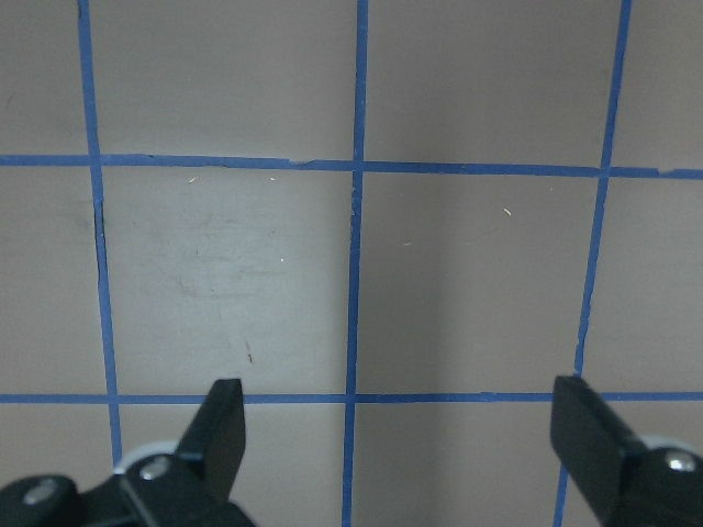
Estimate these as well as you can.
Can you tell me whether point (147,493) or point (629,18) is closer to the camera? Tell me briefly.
That's point (147,493).

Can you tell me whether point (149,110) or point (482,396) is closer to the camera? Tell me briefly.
That's point (149,110).

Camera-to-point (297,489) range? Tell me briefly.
53.6 cm.

